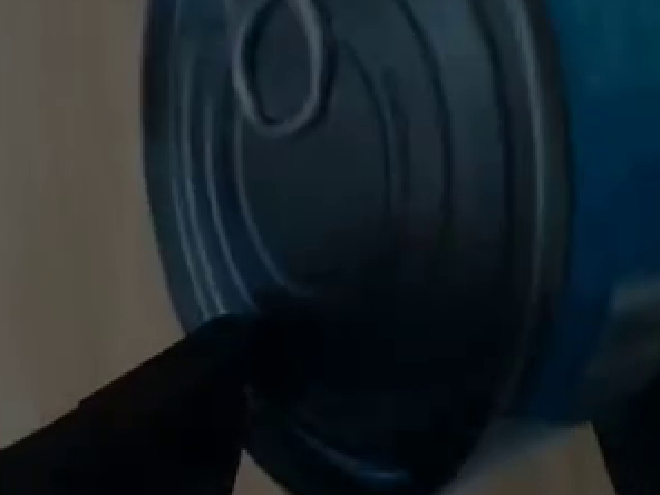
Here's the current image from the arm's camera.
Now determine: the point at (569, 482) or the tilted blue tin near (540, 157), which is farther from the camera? point at (569, 482)
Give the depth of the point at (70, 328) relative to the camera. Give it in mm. 174
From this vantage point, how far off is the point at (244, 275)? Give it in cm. 10.5
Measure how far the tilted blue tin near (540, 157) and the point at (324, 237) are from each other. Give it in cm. 3.3
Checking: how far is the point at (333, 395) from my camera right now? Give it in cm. 9.6
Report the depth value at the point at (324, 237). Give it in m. 0.092
